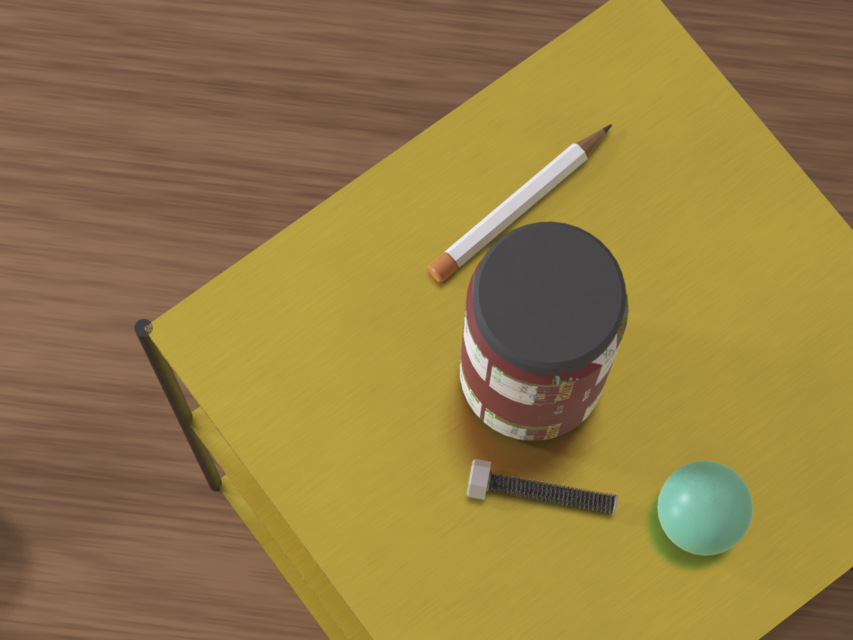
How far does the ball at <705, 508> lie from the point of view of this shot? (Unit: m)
0.949
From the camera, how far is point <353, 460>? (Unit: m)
0.997
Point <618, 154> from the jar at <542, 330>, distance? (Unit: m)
0.191
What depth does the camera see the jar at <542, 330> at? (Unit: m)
0.872
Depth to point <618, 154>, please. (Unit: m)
1.037
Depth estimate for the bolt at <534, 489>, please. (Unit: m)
0.982
